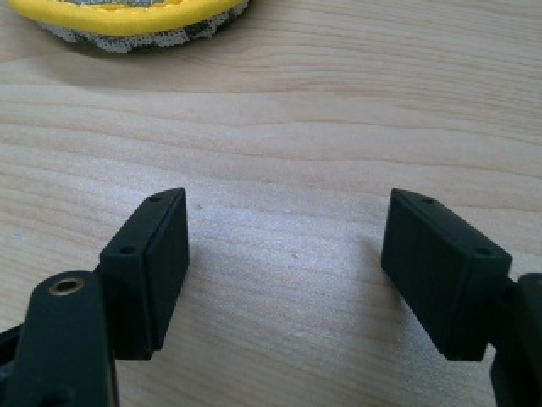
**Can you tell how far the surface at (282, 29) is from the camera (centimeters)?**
16.0 cm

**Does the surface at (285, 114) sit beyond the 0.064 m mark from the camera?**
yes

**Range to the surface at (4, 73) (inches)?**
5.6 in

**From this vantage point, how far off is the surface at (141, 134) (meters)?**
0.129 m

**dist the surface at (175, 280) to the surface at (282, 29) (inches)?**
4.9 in

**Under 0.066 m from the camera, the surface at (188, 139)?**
no

